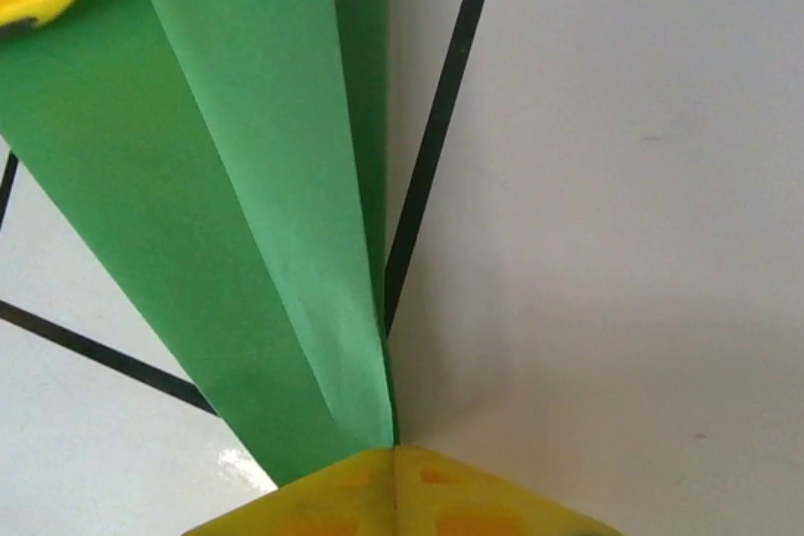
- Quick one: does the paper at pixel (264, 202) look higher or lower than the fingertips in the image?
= higher
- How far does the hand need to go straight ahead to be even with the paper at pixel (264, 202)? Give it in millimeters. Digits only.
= 27
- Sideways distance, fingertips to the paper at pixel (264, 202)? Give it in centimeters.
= left: 2.2
